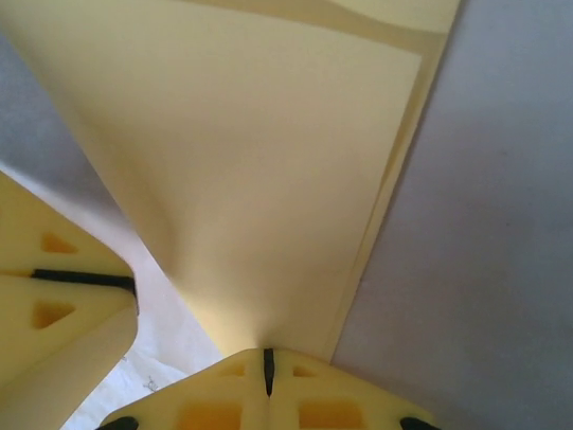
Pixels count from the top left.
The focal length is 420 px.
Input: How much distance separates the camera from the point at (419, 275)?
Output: Roughly 6.9 cm.
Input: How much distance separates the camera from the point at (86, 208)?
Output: Roughly 10.8 cm.
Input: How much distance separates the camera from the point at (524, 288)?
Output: Roughly 6.2 cm.
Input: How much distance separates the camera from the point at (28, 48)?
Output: Roughly 9.7 cm.
